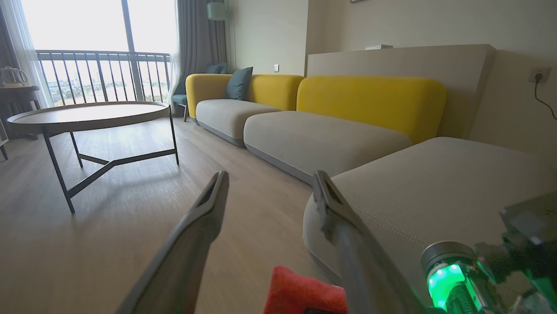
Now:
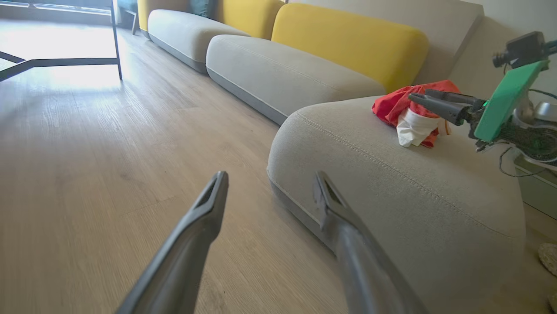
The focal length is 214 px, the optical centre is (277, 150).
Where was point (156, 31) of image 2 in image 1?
[202, 118]
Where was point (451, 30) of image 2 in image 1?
[463, 72]
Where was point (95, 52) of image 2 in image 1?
[158, 147]
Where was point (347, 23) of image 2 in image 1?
[361, 86]
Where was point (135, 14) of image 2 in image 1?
[185, 106]
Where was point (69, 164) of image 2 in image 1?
[142, 246]
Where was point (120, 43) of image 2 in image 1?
[176, 133]
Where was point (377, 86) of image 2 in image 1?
[402, 138]
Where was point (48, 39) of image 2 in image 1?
[123, 137]
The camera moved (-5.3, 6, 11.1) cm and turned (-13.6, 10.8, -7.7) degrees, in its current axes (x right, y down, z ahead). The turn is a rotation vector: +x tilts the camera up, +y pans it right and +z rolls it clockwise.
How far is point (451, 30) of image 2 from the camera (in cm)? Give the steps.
Match in image 1: (463, 72)
Lens distortion: too large to triangulate
Depth: about 115.6 cm
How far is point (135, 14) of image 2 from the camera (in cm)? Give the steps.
Match in image 1: (185, 106)
Lens distortion: small
Without the rotation = (185, 106) rotated by (13.6, -10.8, 7.7) degrees = (132, 22)
Parallax in y = 22 - 14 = 8 px, too small to triangulate
Depth: about 226.1 cm
